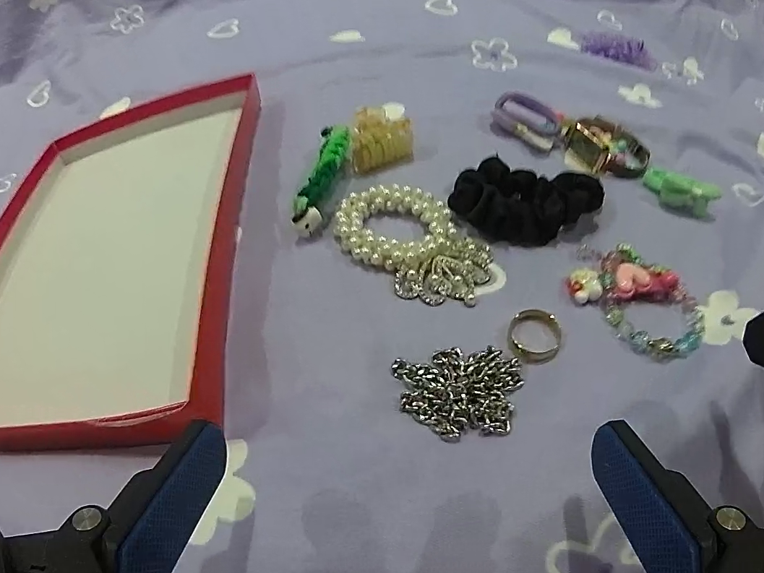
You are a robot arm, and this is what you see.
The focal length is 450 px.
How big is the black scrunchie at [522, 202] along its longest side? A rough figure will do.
approximately 71 millimeters
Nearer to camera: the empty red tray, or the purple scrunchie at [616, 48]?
the empty red tray
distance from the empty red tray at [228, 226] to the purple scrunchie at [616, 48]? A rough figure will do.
approximately 407 millimeters
